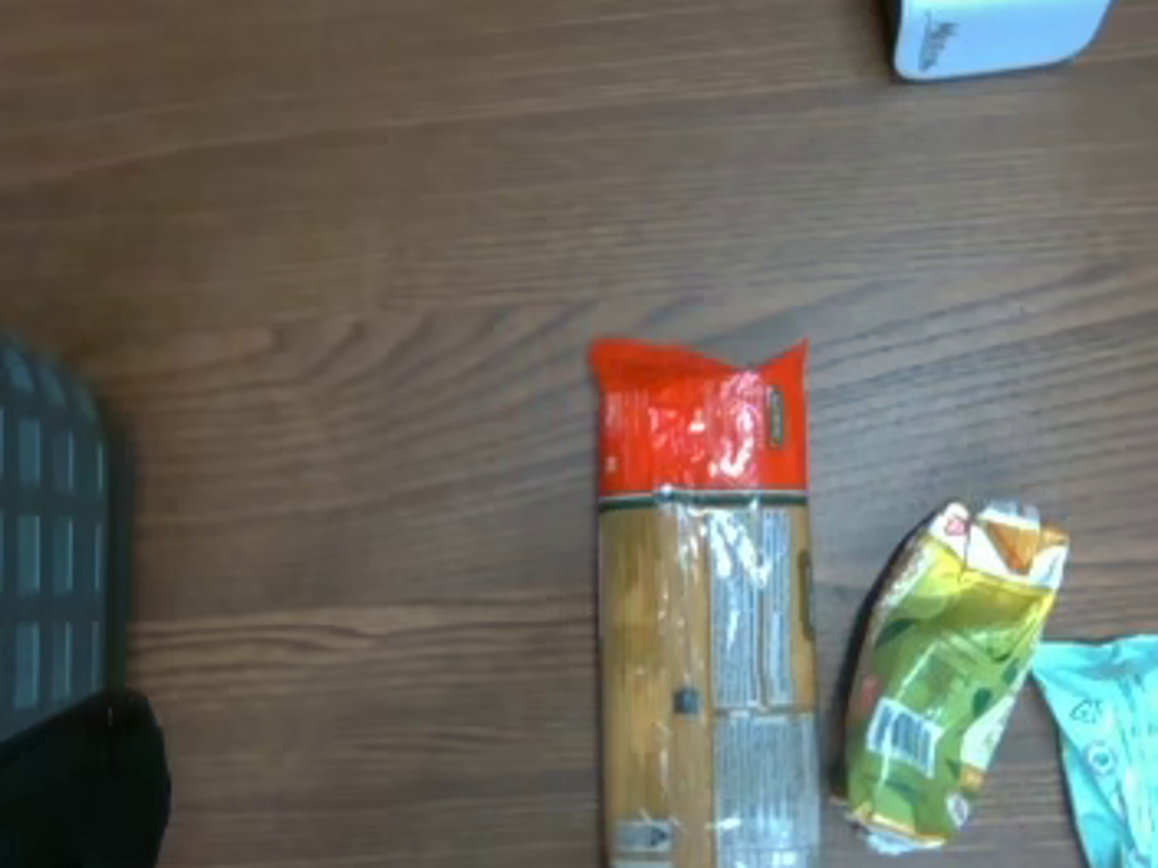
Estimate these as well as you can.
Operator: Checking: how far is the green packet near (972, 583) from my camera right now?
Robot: 40.6 centimeters
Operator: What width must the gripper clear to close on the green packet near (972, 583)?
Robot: 5.9 centimeters
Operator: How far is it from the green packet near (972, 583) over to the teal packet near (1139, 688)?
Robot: 8.2 centimeters
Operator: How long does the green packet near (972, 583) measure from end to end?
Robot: 13.4 centimeters
